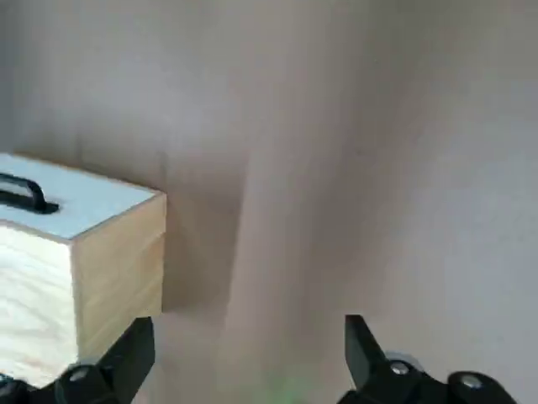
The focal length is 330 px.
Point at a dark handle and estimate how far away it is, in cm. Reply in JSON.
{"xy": [34, 204], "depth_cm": 41.9}
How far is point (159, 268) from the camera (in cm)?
58.8
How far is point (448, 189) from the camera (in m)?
0.436
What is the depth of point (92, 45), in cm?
50.4
